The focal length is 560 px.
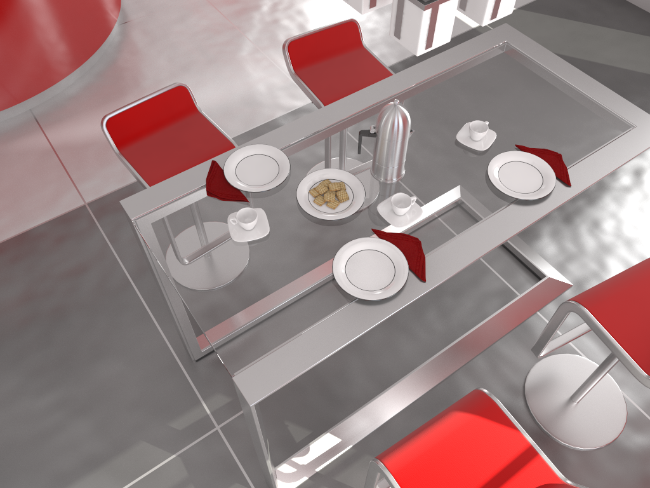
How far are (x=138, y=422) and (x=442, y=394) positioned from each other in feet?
4.23

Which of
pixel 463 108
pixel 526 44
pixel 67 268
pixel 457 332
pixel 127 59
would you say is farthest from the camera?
pixel 127 59

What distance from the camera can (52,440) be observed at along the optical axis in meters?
2.30

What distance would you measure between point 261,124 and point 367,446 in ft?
6.59

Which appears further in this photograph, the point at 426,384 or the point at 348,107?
the point at 426,384

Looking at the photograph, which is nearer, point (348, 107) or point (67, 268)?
point (348, 107)

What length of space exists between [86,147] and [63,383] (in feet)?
4.88

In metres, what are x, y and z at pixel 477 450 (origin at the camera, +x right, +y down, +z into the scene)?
(0.42, 0.57, 1.55)

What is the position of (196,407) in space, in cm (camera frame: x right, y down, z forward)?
(-54, 69, 238)

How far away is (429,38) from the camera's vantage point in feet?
4.01

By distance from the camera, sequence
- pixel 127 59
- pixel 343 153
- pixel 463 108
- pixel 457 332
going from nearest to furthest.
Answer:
pixel 343 153, pixel 463 108, pixel 457 332, pixel 127 59

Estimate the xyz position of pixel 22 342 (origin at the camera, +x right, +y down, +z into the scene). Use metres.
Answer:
(-1.38, 0.45, 2.56)

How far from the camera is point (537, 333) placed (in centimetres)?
259

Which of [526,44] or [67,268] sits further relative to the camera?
[67,268]

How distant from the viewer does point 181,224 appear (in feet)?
5.56

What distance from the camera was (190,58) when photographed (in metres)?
3.84

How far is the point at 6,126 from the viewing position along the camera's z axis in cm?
343

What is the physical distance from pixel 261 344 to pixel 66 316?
1.58m

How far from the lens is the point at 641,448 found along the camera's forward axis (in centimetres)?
228

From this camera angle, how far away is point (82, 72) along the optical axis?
372 cm

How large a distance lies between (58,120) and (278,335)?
2689 mm

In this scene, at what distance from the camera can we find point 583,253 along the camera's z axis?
2.87 meters

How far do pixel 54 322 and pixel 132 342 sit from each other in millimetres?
402
